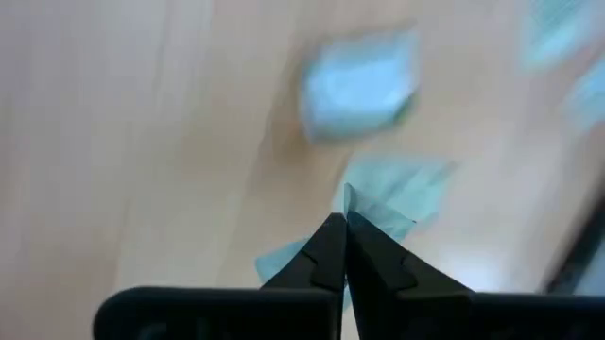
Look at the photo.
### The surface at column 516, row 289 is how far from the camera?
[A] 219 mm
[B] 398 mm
A

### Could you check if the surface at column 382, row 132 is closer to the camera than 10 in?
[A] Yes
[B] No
A

